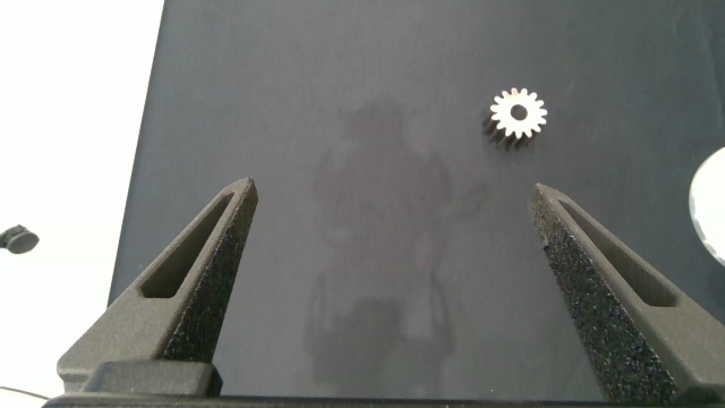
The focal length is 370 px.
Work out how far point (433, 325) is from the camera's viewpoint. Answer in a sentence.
The distance from the camera to point (433, 325) comes out to 32.5 cm.
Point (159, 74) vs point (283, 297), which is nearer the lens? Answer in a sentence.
Measured from the camera, the closer of point (159, 74) and point (283, 297) is point (283, 297).
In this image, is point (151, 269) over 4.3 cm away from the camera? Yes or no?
yes
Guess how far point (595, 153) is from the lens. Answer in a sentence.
The estimated depth of point (595, 153) from the camera is 35.6 cm.
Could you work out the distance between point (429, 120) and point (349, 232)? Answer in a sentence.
The 3D distance between point (429, 120) and point (349, 232) comes to 13.9 cm.
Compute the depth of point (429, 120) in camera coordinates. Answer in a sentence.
From the lens, point (429, 120) is about 37.0 cm away.
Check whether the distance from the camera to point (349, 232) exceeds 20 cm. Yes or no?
yes
